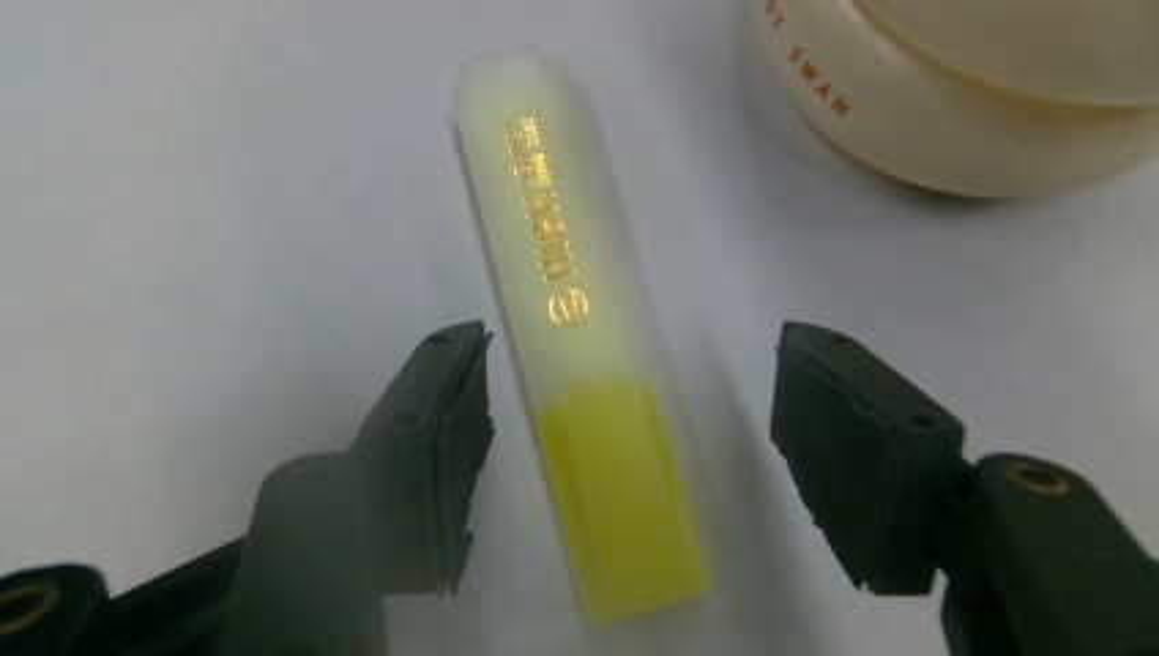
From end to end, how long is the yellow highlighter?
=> 11.9 centimeters
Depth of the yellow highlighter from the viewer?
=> 12.5 centimeters
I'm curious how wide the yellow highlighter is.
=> 2.3 centimeters
